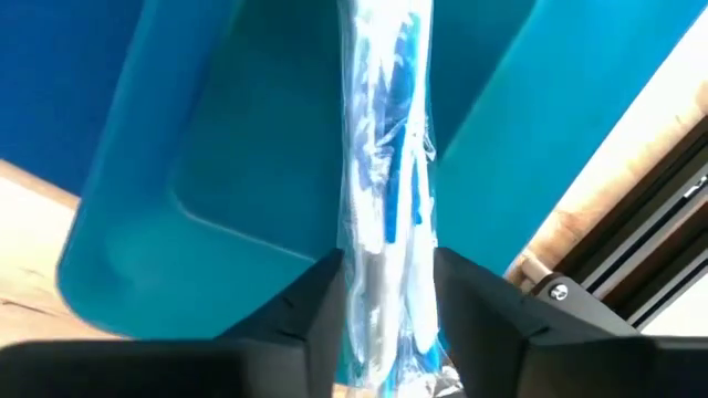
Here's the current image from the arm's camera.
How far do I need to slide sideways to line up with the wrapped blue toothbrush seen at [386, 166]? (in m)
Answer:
Left: 0.004 metres.
